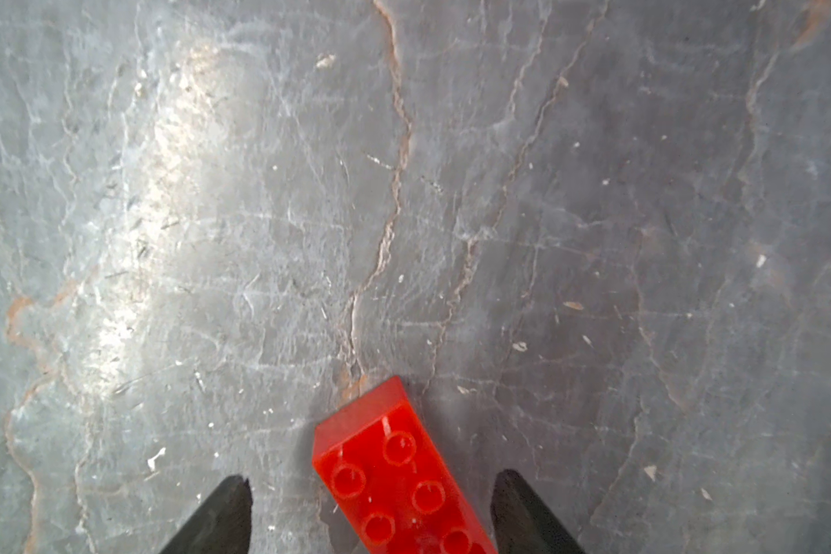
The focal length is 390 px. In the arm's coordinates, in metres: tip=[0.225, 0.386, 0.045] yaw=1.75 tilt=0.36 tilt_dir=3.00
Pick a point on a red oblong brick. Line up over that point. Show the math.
Red oblong brick: at (407, 502)
Spot straight below the gripper: (368, 495)
Error right in the image ≈ 0.011 m
Error up in the image ≈ -0.003 m
Image right, in the arm's axes = (cos(yaw), sin(yaw)) = (cos(1.75), sin(1.75)) = (-0.178, 0.984)
Image up, in the arm's axes = (-sin(yaw), cos(yaw)) = (-0.984, -0.178)
Move = error right × image right + error up × image up = 0.011 × (-0.178, 0.984) + (-0.003) × (-0.984, -0.178) = (0.001, 0.011) m
New position = tip + move = (0.225, 0.386) + (0.001, 0.011) = (0.226, 0.397) m
Length of the move = √(0.001² + 0.011²) = 0.011 m
Lined up before the move (within 0.02 m)? 0.011 < 0.02, so yes
